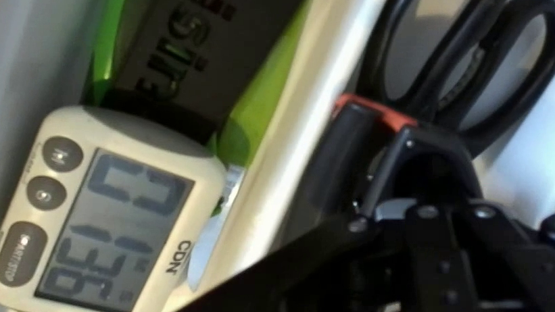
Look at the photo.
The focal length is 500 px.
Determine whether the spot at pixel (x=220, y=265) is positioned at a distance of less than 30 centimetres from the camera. yes
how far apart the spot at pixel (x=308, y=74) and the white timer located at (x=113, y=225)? 8.7 centimetres
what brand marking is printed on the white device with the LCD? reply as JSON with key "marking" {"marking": "CDN"}
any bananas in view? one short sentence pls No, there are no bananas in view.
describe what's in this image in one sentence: A close-up of what looks like a drawer or tray, with a white CDN digital timer and some green-edged items on one side of a pale divider, and black looped handles and a dark gripper on the other.
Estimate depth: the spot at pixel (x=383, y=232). 12.6 centimetres
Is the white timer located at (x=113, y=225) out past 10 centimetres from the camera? yes
